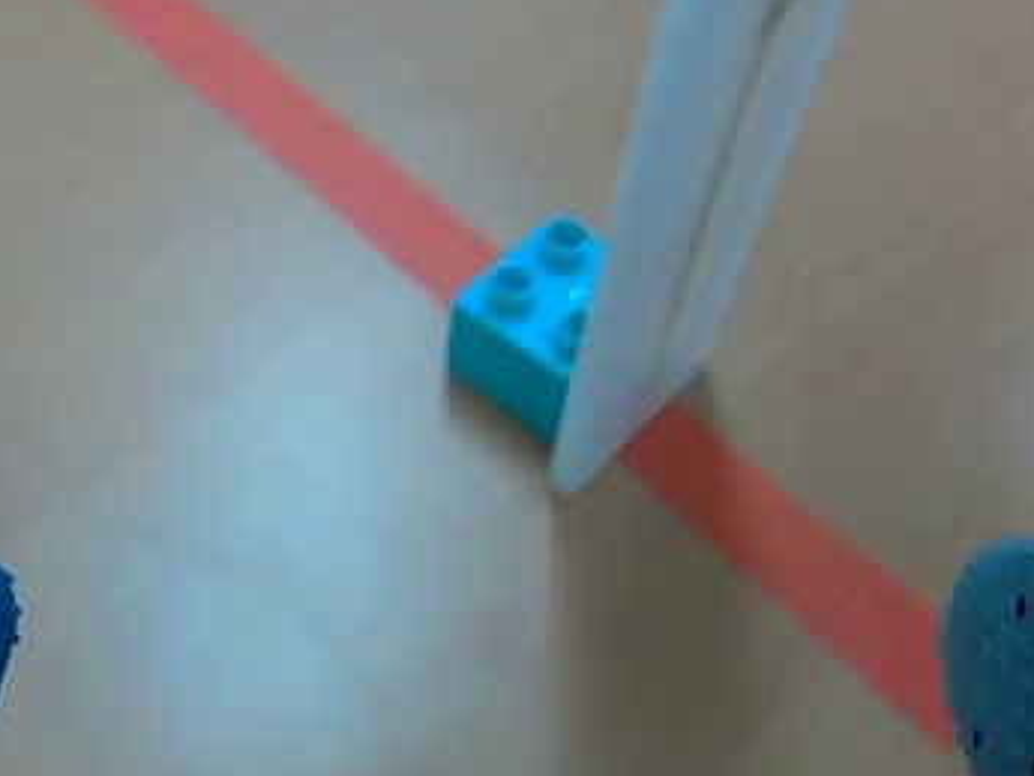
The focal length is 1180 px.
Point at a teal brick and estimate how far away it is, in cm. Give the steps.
Location: (534, 316)
Edge pixels: (496, 407), (542, 224)
Size in the image = sqrt((542 - 496)^2 + (407 - 224)^2) = 189 px
Physical size ≈ 3.3 cm
Distance = focal length * physical size / size in the image = 1180 * 3.3 / 189 = 20.6 cm
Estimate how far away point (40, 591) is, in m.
0.197
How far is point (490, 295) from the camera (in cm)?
20.3
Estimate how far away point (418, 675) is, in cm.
19.4
